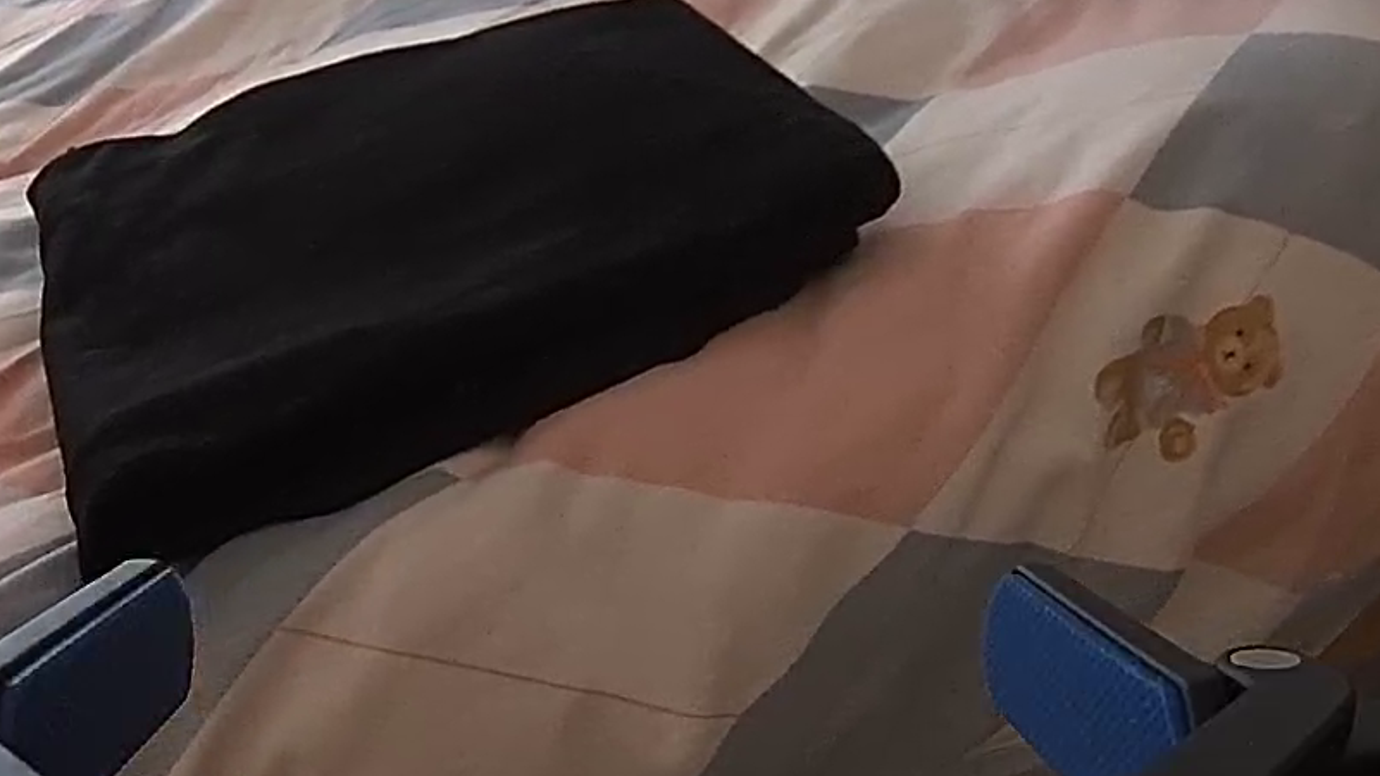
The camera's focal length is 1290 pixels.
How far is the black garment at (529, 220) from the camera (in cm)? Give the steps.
Real size ~ 28.5 cm
Edge pixels: (49, 385), (841, 114)
Size in pixels = sqrt((841 - 49)**2 + (385 - 114)**2) = 837 px
Depth = focal length * real size / size in pixels = 1290 * 28.5 / 837 = 43.9 cm
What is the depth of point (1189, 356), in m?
0.390
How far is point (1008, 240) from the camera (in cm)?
40.6
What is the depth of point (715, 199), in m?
0.404
